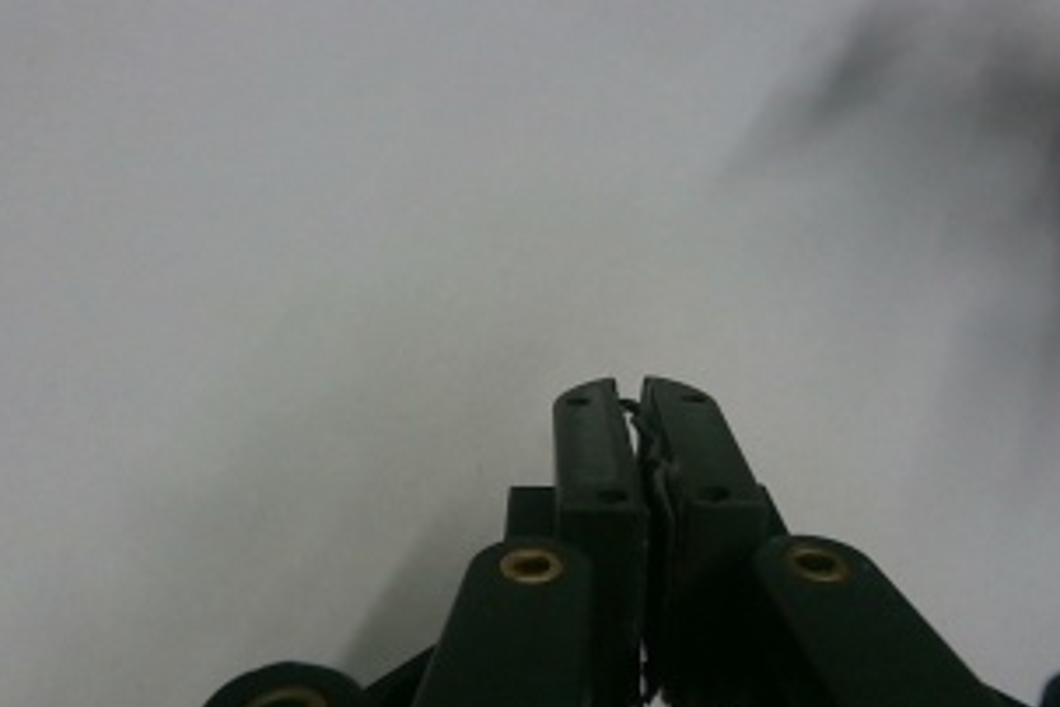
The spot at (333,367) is 0in above the tabletop.
